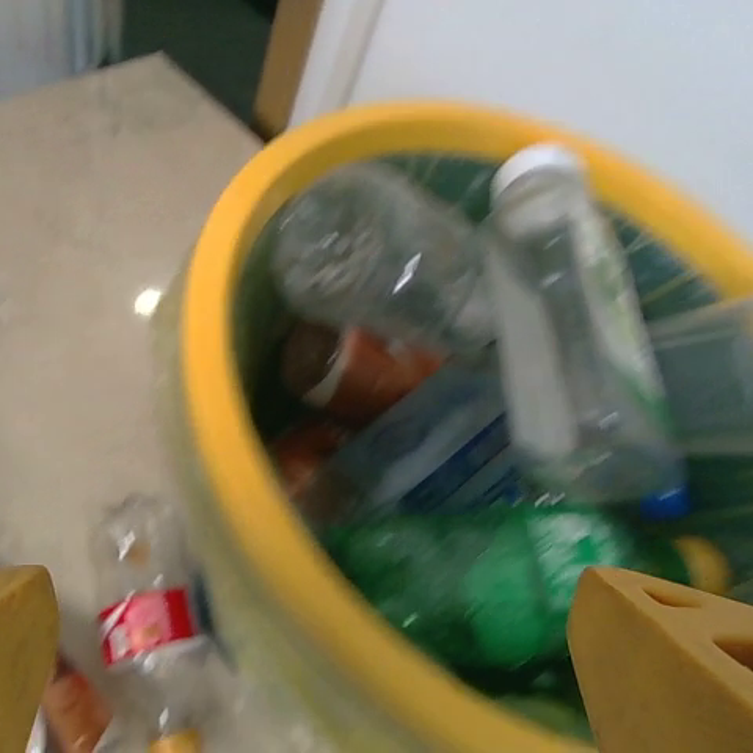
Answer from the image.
what correction lines the end effector up with the white cap at (542, 156)? horizontal and vertical
(in centimetres) -> 10.1 centimetres to the right / 3.5 centimetres up.
How far is the bottle at (590, 422) beyond where the jaws currently end, along the gripper axis? (in centimetres) -> 12.3 centimetres.
Does the end effector need a leftward or rightward shift to align with the bottle at (590, 422)? -> Right.
would 10 centimetres of forward travel leave the gripper short of the white cap at (542, 156) -> Yep.
